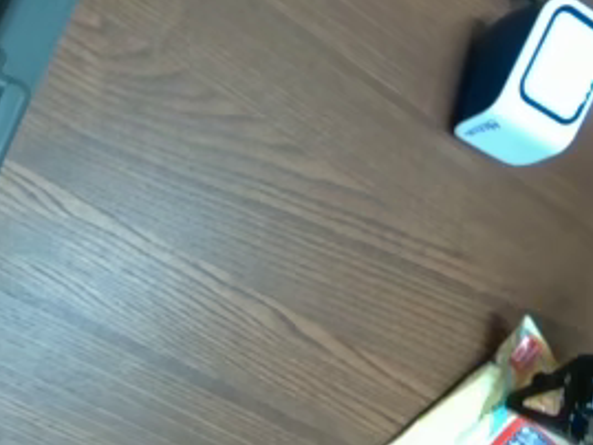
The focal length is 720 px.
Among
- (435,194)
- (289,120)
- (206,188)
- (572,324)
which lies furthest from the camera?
(572,324)

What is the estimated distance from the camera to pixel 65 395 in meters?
0.454

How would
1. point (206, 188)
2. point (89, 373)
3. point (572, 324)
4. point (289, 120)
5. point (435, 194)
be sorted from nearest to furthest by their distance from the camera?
point (89, 373)
point (206, 188)
point (289, 120)
point (435, 194)
point (572, 324)

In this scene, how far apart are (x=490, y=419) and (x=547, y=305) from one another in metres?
0.145

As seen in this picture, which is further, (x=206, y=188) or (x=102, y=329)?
(x=206, y=188)

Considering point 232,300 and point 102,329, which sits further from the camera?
point 232,300

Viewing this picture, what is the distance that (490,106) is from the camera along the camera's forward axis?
61.4 cm

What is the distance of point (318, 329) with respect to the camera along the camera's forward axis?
566mm

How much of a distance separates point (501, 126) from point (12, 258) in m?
0.409

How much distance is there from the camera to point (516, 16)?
0.640 meters

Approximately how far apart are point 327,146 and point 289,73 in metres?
0.065

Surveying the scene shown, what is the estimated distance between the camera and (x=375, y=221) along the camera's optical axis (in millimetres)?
606

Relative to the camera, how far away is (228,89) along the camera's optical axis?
54.2 centimetres

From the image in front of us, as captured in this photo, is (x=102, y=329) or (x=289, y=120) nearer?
(x=102, y=329)

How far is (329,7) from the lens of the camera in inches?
23.63

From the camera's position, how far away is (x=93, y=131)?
1.580 ft

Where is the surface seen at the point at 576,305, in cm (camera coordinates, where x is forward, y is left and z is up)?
(72.7, -26.4, -8.0)

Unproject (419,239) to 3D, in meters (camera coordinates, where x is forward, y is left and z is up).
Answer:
(0.630, -0.102, -0.014)

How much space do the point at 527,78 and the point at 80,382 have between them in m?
0.423

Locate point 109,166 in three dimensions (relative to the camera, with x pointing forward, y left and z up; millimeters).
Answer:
(485, 130, 39)

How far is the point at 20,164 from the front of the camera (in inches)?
17.78

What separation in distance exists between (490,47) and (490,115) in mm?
76

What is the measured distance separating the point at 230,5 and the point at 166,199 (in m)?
0.162
